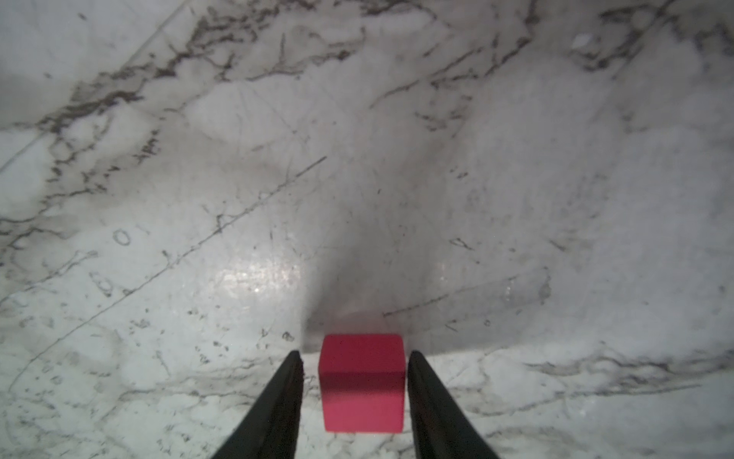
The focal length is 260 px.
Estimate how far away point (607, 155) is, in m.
0.073
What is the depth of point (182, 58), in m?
0.068
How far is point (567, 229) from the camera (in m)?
0.081
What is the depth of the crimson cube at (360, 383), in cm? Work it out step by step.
Actual span: about 2.8 cm
Opposite edges: (320, 383), (404, 383)
Span in pixels = 404 - 320 = 84 px
Depth = focal length * actual span / span in pixels = 260 * 2.8 / 84 = 8.7 cm
